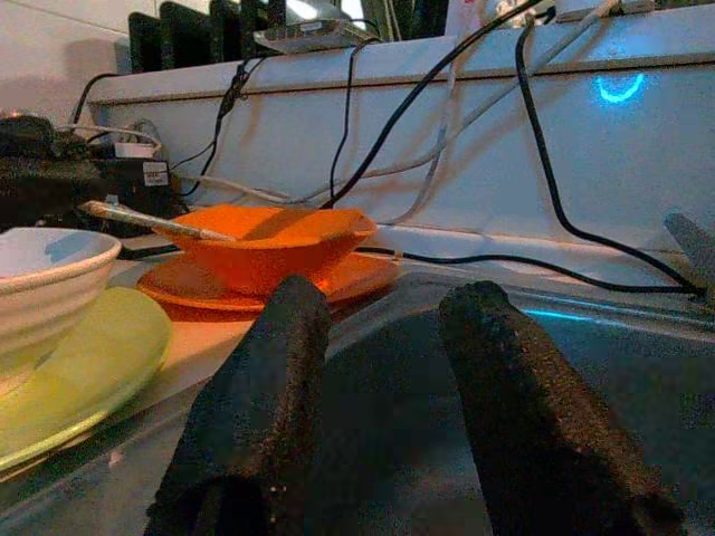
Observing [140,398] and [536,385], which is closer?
[536,385]

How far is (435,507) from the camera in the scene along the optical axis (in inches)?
14.34

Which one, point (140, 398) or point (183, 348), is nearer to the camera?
point (140, 398)

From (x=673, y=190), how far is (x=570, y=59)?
14.0 cm

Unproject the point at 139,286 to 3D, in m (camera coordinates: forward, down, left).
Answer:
(0.352, 0.019, 0.171)

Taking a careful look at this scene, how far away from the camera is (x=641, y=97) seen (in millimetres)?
373

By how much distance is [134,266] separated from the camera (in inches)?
18.85

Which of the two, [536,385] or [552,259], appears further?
[552,259]

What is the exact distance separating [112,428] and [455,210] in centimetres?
37.9

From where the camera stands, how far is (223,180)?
0.634 metres

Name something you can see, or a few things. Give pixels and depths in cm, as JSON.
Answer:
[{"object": "orange plate", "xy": [335, 279], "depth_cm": 37.8}]

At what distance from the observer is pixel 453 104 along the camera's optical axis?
1.487 ft

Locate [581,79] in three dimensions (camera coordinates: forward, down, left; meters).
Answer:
(0.394, -0.160, -0.198)

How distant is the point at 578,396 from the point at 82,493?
6.84 inches

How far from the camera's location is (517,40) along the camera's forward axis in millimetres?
365

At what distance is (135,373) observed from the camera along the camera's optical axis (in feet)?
0.720

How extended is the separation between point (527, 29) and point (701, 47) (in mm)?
128

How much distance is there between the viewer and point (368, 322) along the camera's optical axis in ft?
1.108
